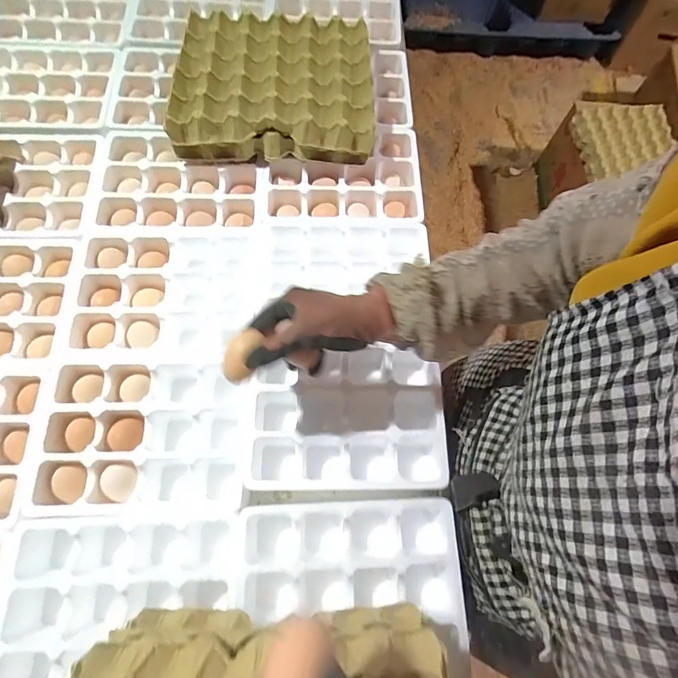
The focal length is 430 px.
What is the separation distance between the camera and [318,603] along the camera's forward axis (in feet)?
1.645

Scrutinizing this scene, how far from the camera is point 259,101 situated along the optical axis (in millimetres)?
648

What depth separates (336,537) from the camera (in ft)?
1.736

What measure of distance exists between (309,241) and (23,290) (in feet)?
1.315

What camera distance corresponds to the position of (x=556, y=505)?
0.815ft

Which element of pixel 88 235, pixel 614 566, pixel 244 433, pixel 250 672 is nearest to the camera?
pixel 614 566

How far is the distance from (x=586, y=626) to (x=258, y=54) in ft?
2.691

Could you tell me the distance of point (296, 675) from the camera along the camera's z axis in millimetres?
238

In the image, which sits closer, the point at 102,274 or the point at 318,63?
the point at 102,274

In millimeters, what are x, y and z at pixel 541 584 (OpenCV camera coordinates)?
(128, 155, 270)

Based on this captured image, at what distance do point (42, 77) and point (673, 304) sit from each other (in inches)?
37.76

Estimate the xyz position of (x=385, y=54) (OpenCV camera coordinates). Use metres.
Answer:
(0.089, -0.552, 0.831)

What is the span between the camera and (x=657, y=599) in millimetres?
188

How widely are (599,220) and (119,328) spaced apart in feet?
1.813

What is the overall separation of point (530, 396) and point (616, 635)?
13.8 centimetres

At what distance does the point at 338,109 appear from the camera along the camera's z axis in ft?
2.140

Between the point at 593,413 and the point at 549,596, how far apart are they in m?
0.119

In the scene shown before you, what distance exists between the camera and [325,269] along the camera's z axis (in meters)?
0.683

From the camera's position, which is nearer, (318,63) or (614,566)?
(614,566)

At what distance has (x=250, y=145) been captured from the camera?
661mm

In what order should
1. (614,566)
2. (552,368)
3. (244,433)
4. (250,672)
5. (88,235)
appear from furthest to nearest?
(88,235)
(244,433)
(250,672)
(552,368)
(614,566)

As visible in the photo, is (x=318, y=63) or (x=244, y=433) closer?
(x=244, y=433)

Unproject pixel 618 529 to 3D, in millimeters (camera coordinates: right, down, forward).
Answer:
(138, 94, 211)
